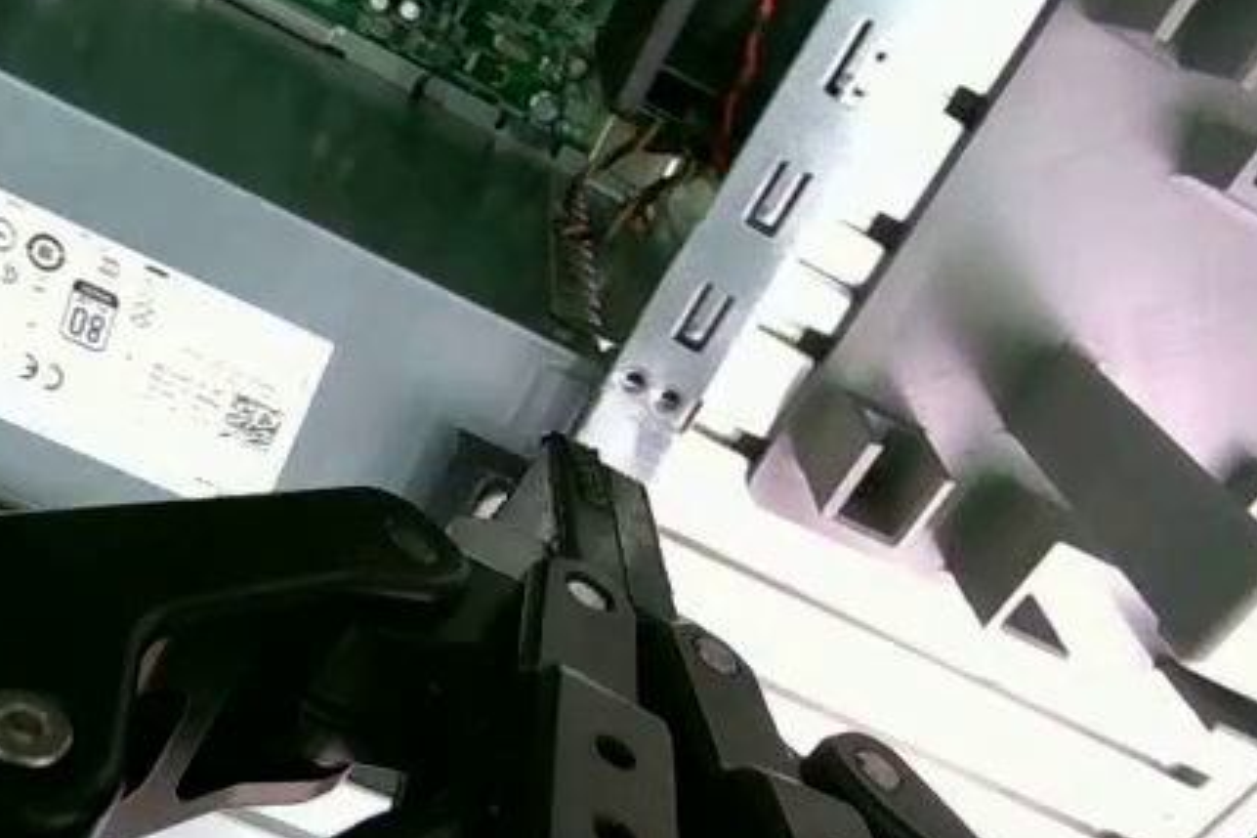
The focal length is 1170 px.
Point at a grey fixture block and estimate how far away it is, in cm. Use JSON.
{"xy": [1246, 616], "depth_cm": 24.6}
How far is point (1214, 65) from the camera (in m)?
0.29
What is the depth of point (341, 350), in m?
0.21
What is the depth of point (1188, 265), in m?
0.34
